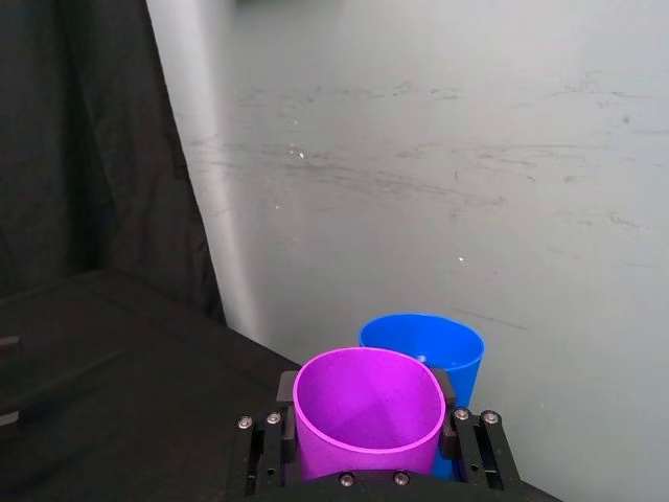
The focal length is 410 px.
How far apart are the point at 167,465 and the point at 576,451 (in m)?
0.584

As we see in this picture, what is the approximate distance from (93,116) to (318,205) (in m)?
0.445

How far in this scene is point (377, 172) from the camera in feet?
2.203

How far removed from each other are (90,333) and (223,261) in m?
0.470

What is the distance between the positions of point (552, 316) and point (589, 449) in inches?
8.58

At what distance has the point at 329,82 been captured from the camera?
672mm

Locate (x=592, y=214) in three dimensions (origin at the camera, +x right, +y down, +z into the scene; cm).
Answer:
(31.4, -4.5, 49.6)

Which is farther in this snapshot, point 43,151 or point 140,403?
point 43,151

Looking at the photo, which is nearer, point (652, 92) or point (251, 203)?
point (652, 92)

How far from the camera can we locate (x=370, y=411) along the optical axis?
6.43 inches

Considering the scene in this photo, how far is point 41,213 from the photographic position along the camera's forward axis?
27.82 inches

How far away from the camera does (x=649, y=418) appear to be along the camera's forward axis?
1.752 feet

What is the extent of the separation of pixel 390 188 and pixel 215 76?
1.493 feet

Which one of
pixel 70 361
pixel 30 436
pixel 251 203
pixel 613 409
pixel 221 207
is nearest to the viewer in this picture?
pixel 30 436

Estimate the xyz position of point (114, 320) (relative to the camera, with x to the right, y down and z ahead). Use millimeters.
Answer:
(-322, 101, 600)

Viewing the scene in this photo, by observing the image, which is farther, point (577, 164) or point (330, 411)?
point (577, 164)

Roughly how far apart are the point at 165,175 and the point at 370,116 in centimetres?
46.3

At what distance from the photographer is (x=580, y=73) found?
45.6 cm

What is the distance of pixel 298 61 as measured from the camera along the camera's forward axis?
698 mm

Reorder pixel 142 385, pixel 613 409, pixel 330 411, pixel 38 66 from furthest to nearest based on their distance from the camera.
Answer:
pixel 38 66
pixel 613 409
pixel 142 385
pixel 330 411

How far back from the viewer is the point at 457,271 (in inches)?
25.20

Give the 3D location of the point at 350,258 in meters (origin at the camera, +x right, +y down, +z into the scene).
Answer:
(0.032, 0.013, 0.777)

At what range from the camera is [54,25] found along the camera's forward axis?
66.2cm
